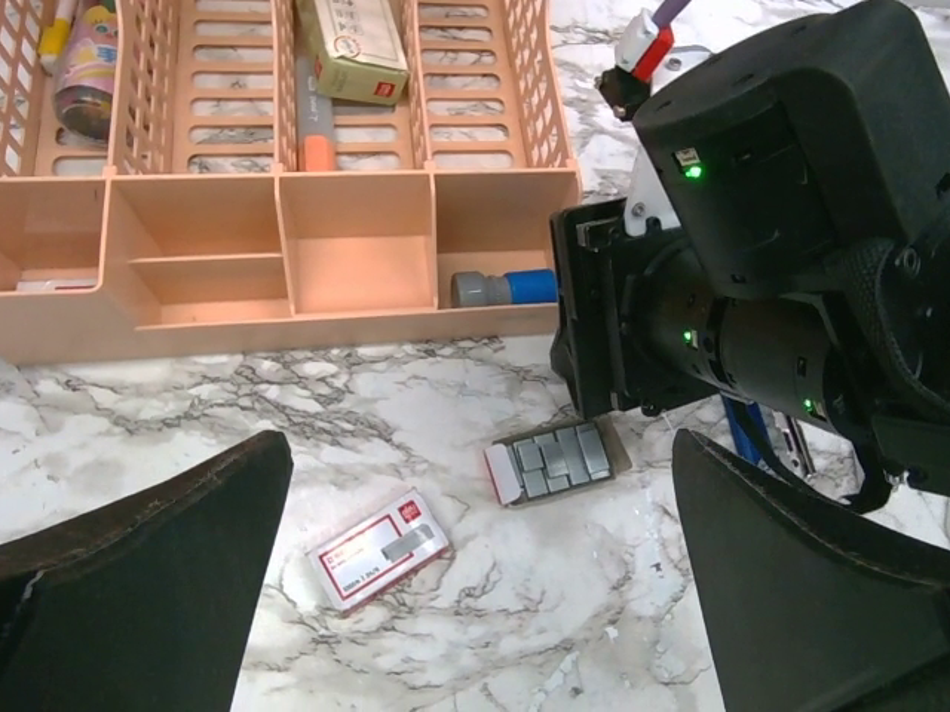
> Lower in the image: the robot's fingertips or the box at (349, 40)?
the robot's fingertips
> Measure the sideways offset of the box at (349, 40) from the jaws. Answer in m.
0.096 meters left
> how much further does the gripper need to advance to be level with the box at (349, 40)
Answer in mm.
approximately 353 millimeters
